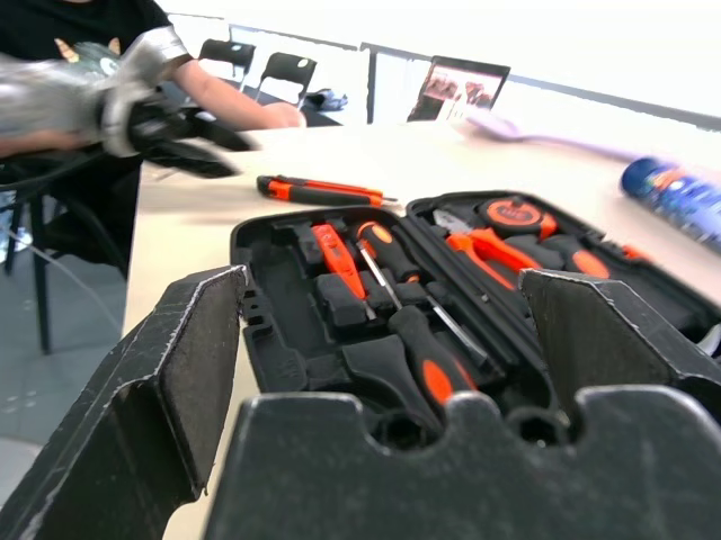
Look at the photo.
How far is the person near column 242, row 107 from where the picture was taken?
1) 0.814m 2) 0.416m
1)
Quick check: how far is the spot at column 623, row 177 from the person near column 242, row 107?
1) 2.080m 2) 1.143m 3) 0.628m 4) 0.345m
3)
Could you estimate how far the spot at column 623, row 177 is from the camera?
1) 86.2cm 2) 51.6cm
2)
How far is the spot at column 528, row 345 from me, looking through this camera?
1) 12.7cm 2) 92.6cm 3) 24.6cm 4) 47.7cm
3)
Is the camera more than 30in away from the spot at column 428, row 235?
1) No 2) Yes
1)
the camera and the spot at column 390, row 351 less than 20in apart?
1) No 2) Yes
2)
